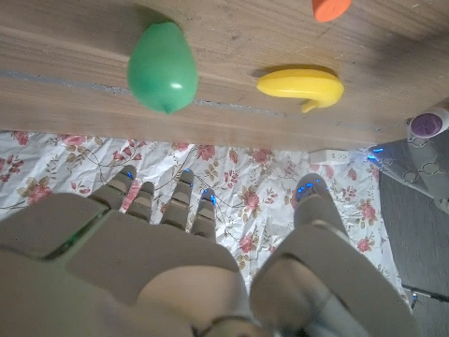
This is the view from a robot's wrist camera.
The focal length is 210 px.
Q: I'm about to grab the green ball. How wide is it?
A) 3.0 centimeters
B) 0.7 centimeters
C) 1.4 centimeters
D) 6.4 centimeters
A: D)
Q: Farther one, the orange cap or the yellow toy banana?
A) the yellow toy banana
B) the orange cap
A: A)
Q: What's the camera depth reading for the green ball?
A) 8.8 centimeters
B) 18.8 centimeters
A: B)
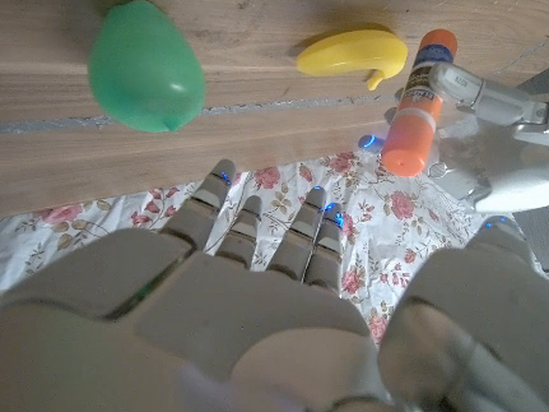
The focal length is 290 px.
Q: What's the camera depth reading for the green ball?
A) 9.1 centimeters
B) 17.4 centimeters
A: B)
